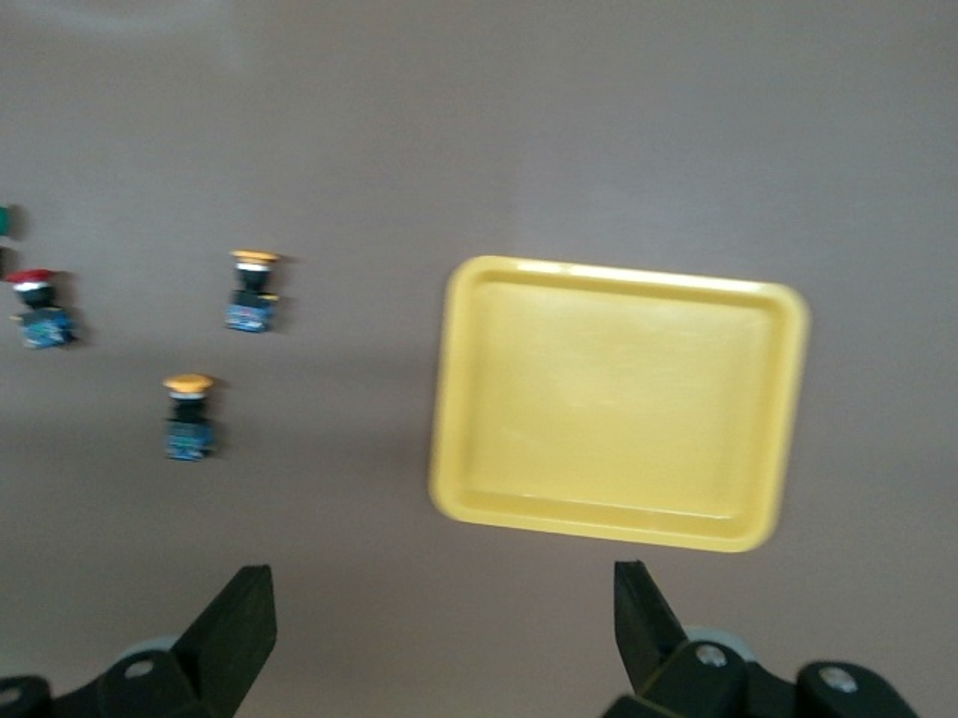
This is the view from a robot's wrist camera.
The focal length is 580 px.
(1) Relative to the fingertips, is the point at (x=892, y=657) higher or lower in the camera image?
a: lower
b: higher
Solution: a: lower
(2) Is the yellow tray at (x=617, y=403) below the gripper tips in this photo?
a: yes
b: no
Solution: b: no
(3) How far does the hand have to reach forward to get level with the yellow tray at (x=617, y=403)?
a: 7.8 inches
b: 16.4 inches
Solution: b: 16.4 inches
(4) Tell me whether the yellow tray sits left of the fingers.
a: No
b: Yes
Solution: a: No
